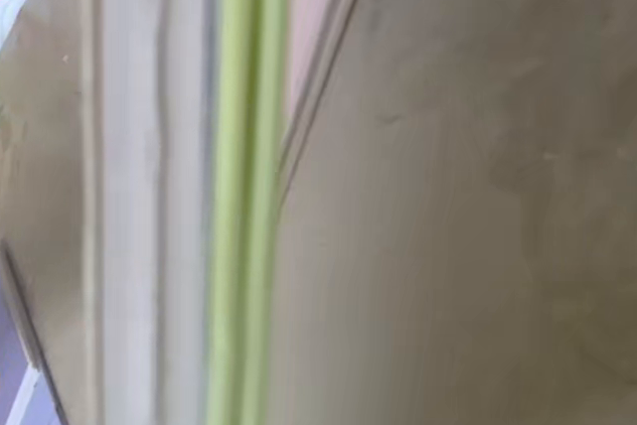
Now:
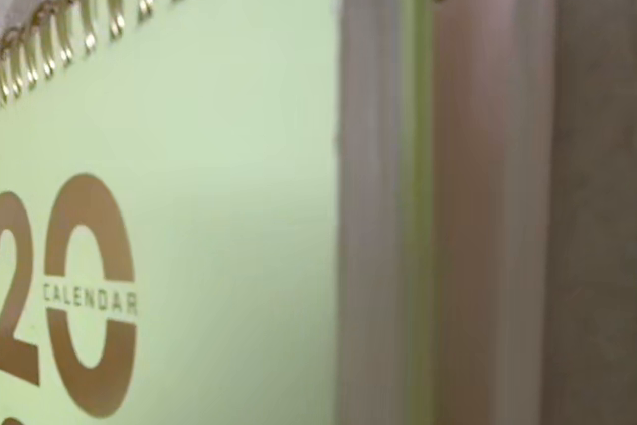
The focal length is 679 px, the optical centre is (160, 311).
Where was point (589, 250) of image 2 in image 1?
out of view
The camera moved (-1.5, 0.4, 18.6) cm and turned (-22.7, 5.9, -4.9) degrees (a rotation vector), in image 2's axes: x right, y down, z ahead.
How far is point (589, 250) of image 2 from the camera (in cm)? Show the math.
Match in image 1: out of view, so can't triangulate
Depth by eye ~ 8.4 cm
